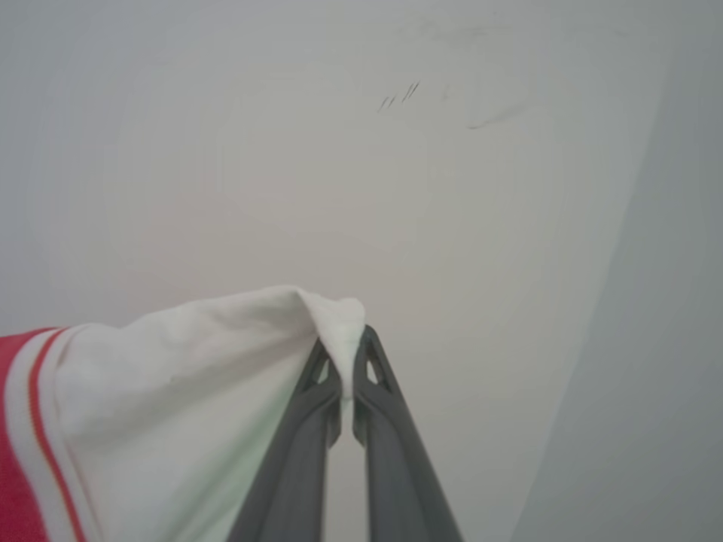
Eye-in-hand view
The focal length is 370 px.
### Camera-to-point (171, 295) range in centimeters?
34.8

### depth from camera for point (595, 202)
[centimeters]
34.9

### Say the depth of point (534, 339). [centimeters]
36.6

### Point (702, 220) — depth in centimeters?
35.3

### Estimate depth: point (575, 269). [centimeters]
35.6

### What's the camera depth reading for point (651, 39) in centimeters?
33.4

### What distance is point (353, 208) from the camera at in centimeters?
34.2

